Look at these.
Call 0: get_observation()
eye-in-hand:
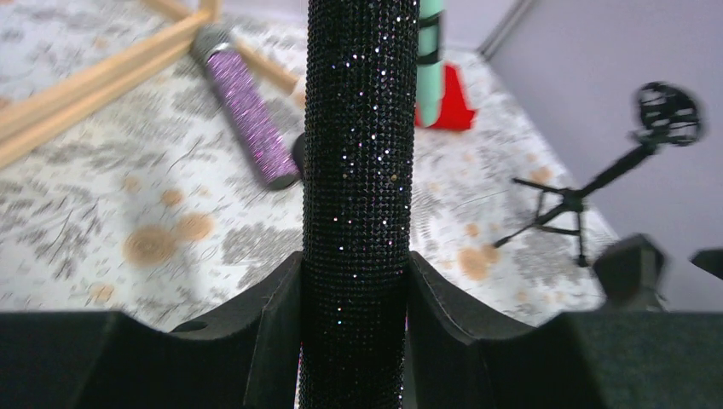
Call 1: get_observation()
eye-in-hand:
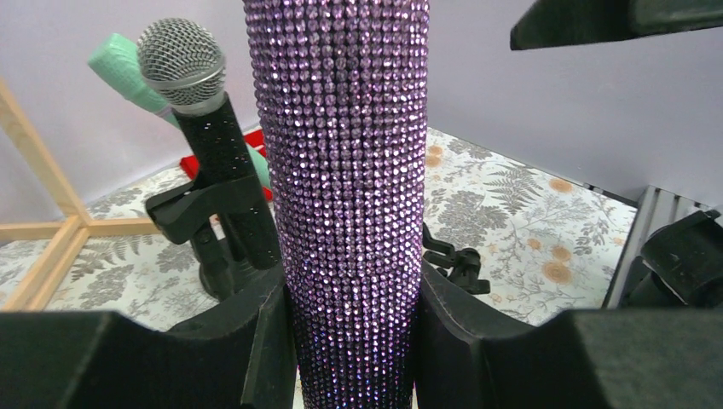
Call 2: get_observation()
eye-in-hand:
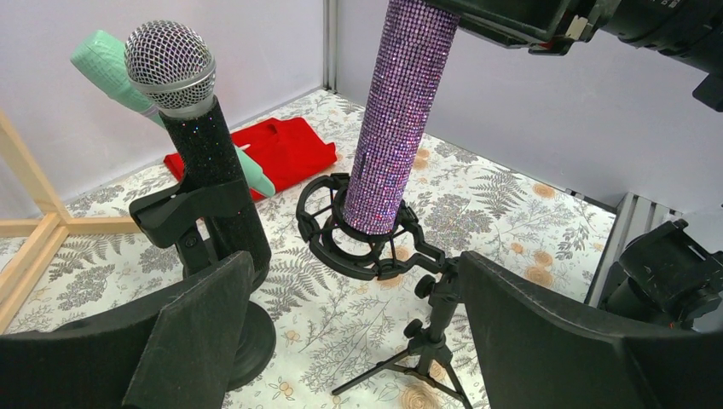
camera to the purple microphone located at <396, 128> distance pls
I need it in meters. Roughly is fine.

0.21 metres

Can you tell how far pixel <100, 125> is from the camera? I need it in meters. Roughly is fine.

0.59 metres

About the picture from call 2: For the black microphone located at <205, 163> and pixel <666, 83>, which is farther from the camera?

Pixel <666, 83>

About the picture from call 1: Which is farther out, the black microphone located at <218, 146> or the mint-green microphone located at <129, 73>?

The mint-green microphone

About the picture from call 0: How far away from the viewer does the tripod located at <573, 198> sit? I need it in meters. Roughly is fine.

0.50 metres

